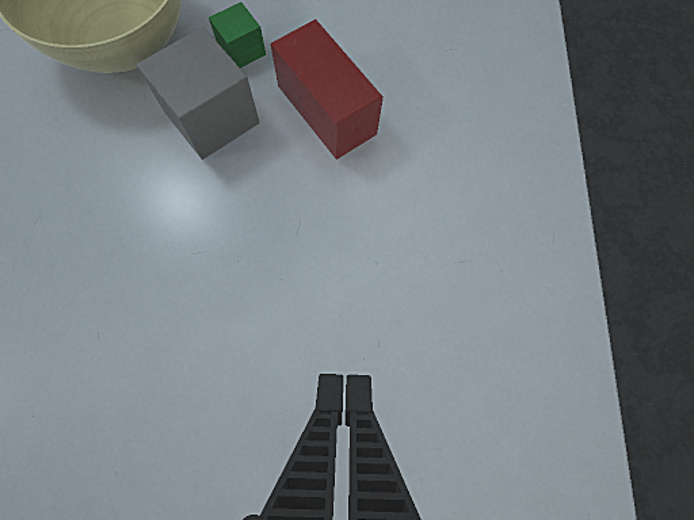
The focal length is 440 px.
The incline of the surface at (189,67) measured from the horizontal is 0°.
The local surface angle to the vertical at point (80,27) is 47°.
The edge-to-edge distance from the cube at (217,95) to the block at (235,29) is 1 cm.
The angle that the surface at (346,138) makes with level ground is 90°.
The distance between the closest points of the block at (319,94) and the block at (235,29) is 3 cm.
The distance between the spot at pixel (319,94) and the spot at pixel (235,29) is 8 cm.
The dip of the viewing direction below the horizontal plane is 73°.
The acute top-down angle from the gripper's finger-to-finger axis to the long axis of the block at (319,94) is 53°.
